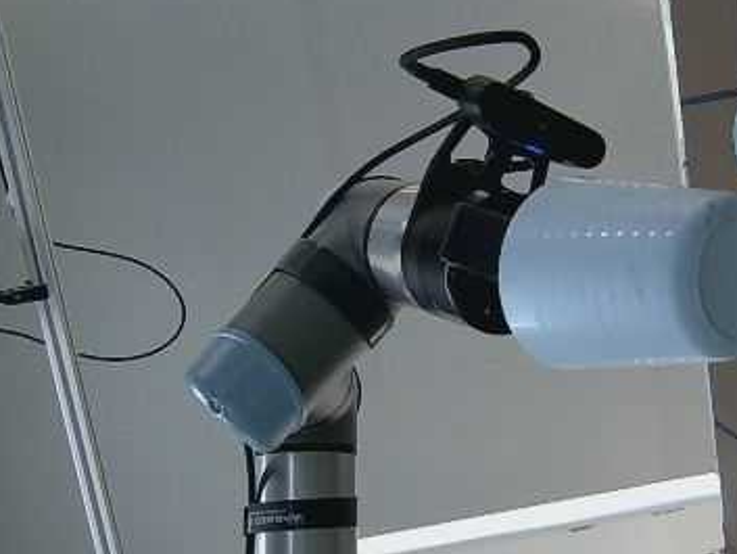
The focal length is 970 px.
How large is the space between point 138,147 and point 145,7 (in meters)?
0.335

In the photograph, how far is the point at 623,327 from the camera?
0.413 metres

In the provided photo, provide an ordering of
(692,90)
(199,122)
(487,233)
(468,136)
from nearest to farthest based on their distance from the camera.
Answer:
(487,233) < (468,136) < (692,90) < (199,122)

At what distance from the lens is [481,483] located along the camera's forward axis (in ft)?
8.315

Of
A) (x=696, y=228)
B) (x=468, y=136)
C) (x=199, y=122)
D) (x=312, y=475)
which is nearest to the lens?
(x=696, y=228)

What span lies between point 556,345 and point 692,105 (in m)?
0.971

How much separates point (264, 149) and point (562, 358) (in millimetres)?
2078

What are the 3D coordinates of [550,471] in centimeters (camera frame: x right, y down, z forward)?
(48.0, 51.4, 252.1)

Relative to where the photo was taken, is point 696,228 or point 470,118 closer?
point 696,228

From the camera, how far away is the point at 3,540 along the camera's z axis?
2610mm

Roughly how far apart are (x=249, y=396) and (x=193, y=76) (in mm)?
1973

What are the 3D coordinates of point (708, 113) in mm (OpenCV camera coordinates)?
(448, -215, 1256)

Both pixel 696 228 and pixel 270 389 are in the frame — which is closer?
pixel 696 228

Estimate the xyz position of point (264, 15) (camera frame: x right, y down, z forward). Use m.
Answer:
(-0.251, -0.635, 2.432)

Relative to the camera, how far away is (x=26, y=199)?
137.0 cm

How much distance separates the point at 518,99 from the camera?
55.4 centimetres

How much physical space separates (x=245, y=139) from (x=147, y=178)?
26.5 centimetres

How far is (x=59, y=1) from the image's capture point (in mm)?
2449

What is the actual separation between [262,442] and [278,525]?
0.086m

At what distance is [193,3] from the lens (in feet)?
7.985

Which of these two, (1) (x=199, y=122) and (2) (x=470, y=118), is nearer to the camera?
(2) (x=470, y=118)

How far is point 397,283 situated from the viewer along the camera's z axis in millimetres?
582

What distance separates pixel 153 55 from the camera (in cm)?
245.5
